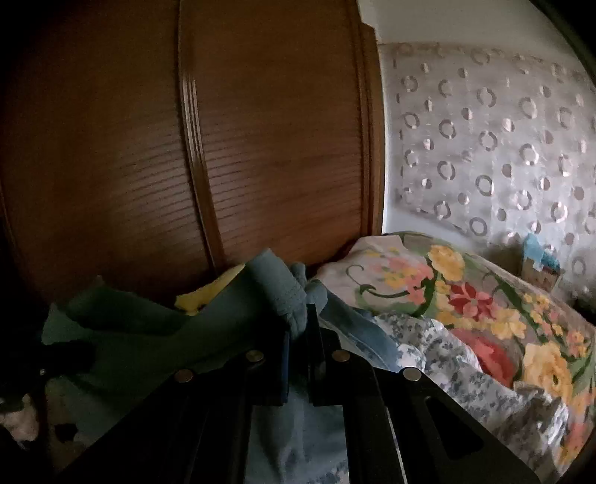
Measured from the camera, pixel x=375, y=64 is 3.9ft away.
The camera is separated from pixel x=406, y=83 by 4.1ft.
Along the camera's viewing axis, pixel x=395, y=226 is 6.2ft out.
Between pixel x=398, y=71 and pixel x=413, y=289, the lens is nearest to pixel x=413, y=289.
